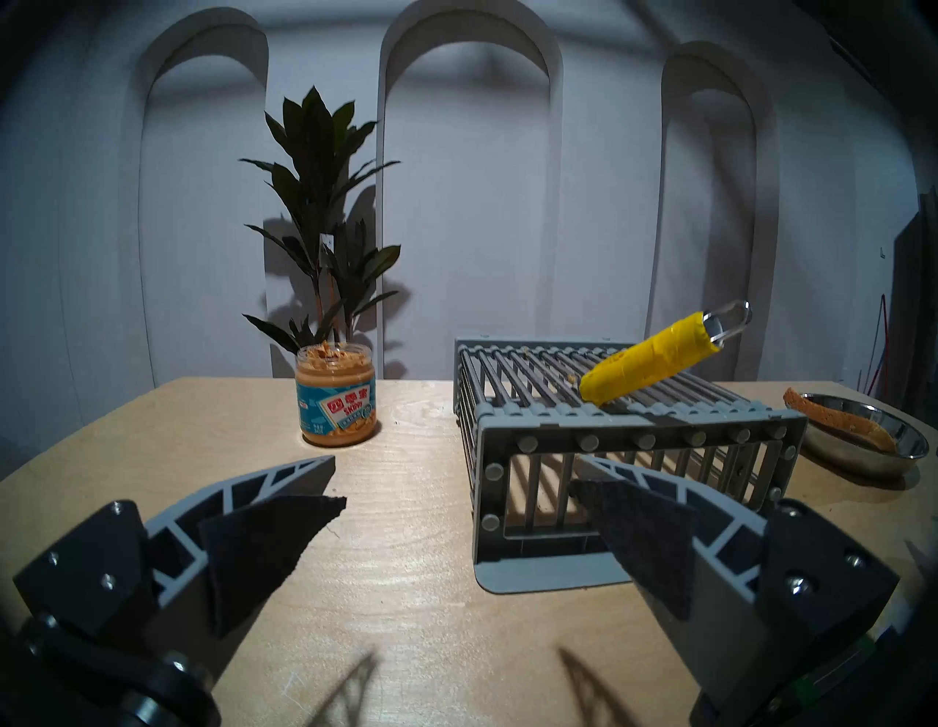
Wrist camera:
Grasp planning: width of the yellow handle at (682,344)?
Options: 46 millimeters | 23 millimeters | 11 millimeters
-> 23 millimeters
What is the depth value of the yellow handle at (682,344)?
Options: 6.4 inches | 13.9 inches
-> 6.4 inches
